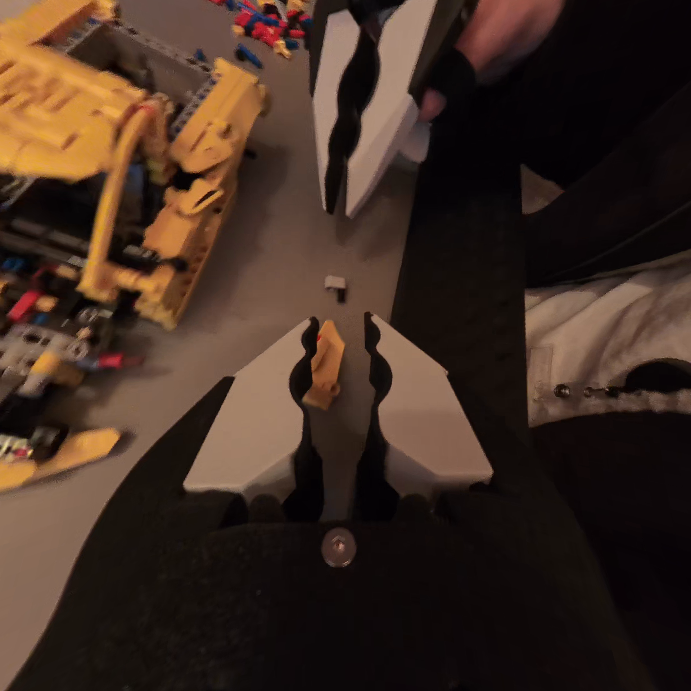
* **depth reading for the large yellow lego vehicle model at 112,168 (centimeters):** 11
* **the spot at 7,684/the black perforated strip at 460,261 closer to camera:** spot at 7,684
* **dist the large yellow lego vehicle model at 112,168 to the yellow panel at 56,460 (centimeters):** 12
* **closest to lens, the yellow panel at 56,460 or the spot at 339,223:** yellow panel at 56,460
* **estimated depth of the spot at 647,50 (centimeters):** 19
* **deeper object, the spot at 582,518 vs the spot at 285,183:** spot at 285,183
